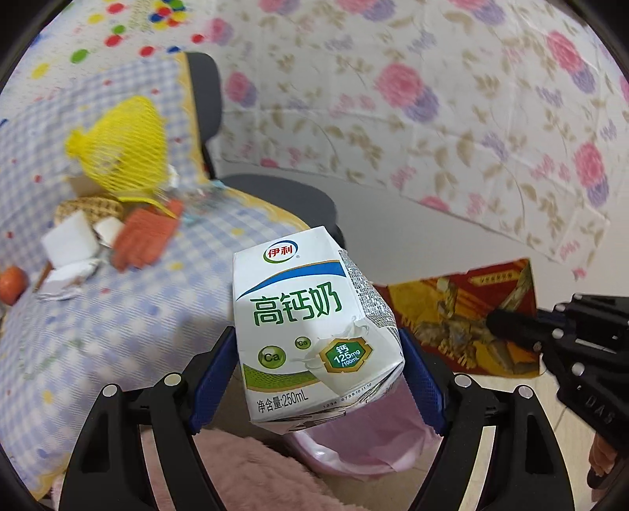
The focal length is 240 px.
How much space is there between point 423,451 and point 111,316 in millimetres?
417

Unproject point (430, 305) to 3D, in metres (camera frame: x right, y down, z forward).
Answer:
(0.082, 0.027, 0.160)

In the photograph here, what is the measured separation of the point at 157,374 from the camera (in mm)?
175

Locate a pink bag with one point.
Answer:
(365, 444)

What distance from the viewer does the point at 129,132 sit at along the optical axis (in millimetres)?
230

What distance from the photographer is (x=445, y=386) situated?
6.9 centimetres

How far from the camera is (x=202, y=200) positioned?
15.29 inches

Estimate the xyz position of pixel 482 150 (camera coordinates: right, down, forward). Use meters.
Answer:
(0.356, -0.253, 0.387)

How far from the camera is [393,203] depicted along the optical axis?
0.577 meters

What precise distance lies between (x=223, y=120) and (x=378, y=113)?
0.530 m

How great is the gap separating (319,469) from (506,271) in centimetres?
31.5

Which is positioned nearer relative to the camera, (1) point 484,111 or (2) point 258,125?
(1) point 484,111

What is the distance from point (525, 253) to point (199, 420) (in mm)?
684

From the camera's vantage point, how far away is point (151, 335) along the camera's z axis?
17.9cm

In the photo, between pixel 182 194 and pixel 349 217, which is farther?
pixel 349 217

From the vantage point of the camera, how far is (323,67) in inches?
17.53

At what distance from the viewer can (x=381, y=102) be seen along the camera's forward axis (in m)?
0.443

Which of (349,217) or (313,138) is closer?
(313,138)
